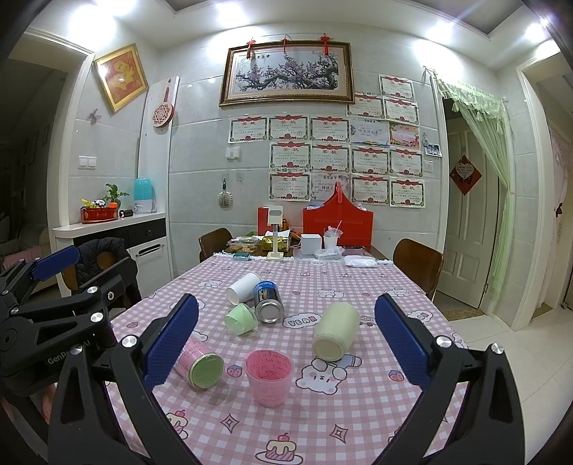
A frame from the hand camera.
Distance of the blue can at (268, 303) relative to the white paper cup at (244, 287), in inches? 4.6
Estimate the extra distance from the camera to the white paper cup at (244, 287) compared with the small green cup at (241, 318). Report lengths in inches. 5.6
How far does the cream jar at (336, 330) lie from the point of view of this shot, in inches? 13.3
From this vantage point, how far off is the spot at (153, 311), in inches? 18.3
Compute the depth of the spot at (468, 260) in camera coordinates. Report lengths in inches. 66.3
